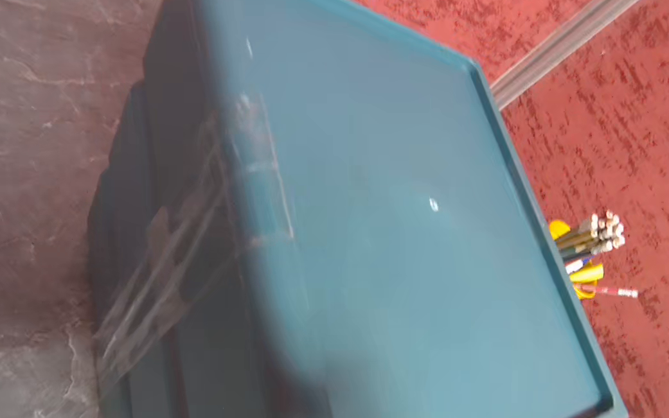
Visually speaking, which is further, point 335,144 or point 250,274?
point 335,144

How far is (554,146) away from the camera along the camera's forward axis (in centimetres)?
77.3

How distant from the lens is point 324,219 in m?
0.14

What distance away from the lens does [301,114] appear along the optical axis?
159 millimetres

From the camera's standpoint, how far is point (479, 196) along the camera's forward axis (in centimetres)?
21.6

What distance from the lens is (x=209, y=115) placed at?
5.64 inches

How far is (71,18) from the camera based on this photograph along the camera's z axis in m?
0.39

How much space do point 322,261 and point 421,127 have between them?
101 millimetres

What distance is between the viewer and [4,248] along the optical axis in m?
0.28

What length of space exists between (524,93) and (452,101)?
662mm

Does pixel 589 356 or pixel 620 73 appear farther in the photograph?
pixel 620 73

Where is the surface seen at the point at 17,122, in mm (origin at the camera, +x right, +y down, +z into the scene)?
(-235, -58, 321)

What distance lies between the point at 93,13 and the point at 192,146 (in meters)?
0.34

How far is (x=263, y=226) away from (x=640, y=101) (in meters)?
0.75

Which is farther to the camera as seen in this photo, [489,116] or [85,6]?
[85,6]

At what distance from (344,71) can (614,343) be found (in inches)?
27.24

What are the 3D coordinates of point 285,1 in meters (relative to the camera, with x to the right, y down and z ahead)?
(-0.021, -0.077, 0.185)

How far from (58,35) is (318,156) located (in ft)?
1.12

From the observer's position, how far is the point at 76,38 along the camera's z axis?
38.6cm

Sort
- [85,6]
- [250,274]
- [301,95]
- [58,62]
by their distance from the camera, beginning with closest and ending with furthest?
[250,274] → [301,95] → [58,62] → [85,6]

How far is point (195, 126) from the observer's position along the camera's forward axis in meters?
0.15

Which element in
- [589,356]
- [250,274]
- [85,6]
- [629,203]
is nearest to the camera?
[250,274]

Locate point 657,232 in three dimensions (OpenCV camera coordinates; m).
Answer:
(0.469, 0.036, 0.646)
